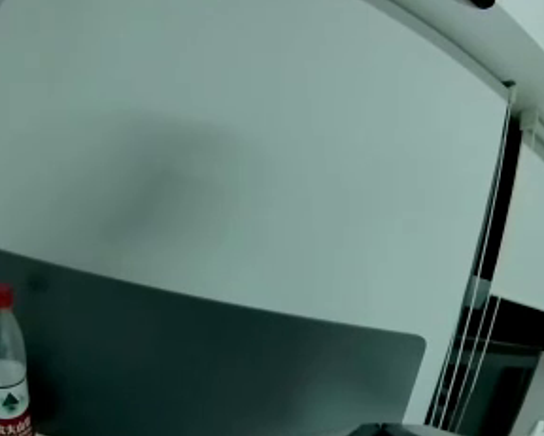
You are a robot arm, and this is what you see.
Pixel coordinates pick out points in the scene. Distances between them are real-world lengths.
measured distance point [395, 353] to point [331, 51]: 23.5 in
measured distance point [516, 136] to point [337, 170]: 27.1 in
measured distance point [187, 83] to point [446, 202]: 23.5 in
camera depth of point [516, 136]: 28.0 in
